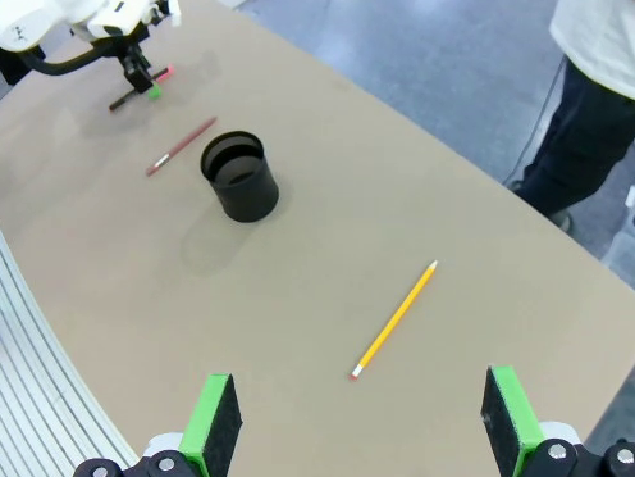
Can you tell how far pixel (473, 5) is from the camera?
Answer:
Approximately 211.8 centimetres
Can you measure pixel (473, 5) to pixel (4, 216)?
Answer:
Approximately 228.4 centimetres
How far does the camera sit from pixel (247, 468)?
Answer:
Approximately 49.7 centimetres
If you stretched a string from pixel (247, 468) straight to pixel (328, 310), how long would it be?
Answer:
Approximately 21.7 centimetres
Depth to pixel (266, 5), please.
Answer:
Approximately 225.1 centimetres
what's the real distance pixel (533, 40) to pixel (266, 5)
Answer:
Approximately 138.0 centimetres
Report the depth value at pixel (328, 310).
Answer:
Approximately 56.9 centimetres
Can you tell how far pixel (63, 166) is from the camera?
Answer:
Approximately 72.6 centimetres
